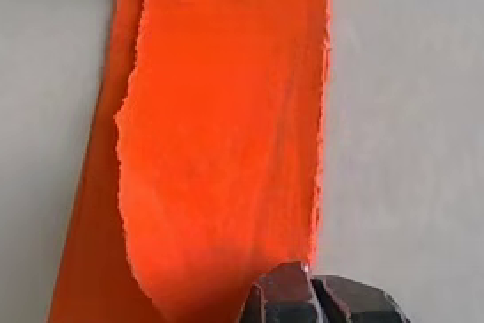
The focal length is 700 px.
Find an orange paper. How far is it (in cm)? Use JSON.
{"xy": [201, 178], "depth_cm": 11.7}
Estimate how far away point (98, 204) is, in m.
0.117
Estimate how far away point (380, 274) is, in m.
0.112
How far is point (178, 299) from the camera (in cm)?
10.9
